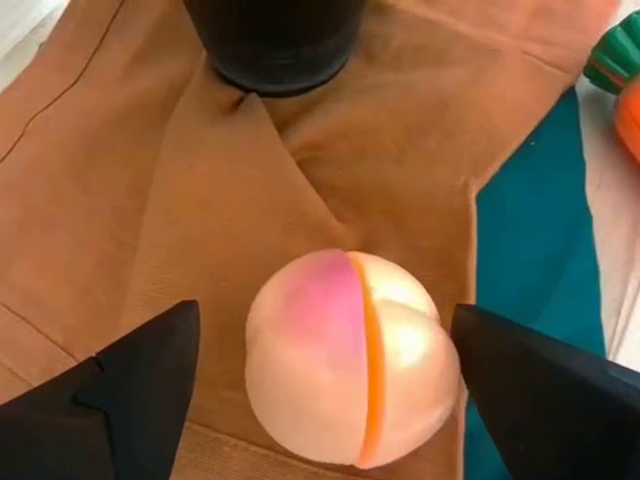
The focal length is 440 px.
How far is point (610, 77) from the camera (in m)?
0.155
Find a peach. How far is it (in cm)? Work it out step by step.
Location: (353, 365)
Edge pixels: (247, 356), (458, 362)
Apparent size = sqrt((458 - 247)**2 + (362 - 356)**2) = 211 px
Real size ~ 5.0 cm
Depth = focal length * real size / apparent size = 440 * 5.0 / 211 = 10.4 cm
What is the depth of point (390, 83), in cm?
17.3
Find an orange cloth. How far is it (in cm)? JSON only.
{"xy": [140, 184], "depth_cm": 16.1}
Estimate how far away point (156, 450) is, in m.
0.078
